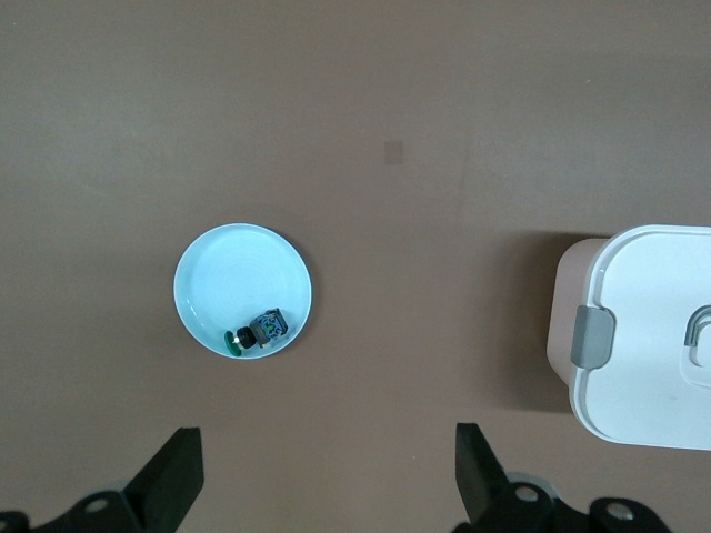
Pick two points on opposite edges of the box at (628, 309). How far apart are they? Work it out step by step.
Real span ≈ 23.0 cm
Edge pixels: (628, 229), (628, 444)
Apparent span = 444 − 229 = 215 px
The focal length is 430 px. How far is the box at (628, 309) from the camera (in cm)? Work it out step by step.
Depth = focal length × real span / apparent span = 430 × 23.0 / 215 = 46.0 cm
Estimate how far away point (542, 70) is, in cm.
54.3
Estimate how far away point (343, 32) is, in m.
0.54
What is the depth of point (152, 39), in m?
0.54
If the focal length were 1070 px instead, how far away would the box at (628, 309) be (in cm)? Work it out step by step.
Depth = focal length × real span / apparent span = 1070 × 23.0 / 215 = 114.5 cm
